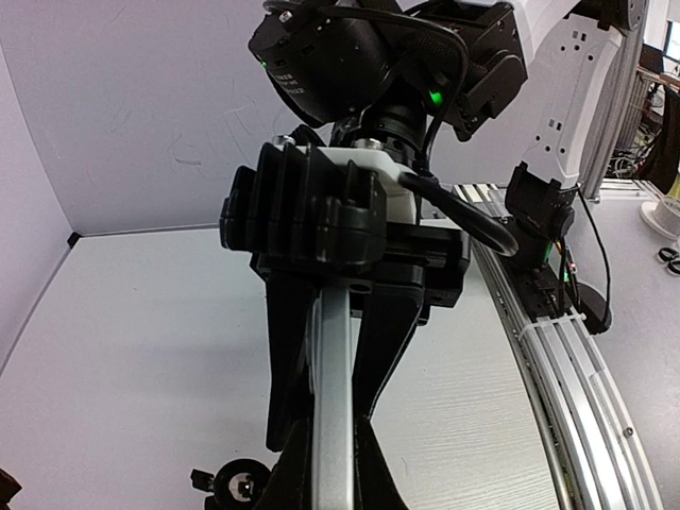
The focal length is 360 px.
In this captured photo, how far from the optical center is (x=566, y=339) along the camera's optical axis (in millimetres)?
372

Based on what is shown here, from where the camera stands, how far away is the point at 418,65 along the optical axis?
16.4cm

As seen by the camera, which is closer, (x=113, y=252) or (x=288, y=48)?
(x=288, y=48)

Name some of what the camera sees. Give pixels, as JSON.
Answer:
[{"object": "thin silver strip", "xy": [329, 414]}]

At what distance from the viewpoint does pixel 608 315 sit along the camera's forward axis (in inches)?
15.25

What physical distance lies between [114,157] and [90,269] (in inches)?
7.62

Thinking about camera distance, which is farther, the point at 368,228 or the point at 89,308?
the point at 89,308

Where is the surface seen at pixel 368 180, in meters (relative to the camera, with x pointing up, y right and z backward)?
(0.023, 0.013, -0.120)

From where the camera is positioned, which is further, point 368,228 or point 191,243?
point 191,243

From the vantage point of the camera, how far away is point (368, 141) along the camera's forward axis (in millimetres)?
160

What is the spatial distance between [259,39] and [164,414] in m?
0.371

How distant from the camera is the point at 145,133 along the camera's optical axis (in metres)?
0.505

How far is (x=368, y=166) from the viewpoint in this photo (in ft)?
0.407

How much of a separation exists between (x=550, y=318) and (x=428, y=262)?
360 millimetres

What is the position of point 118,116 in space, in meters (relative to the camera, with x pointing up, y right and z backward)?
(0.210, -0.336, -0.482)

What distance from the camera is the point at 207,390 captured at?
0.366 m

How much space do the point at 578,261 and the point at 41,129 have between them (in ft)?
3.019

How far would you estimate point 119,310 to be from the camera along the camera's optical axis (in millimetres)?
456
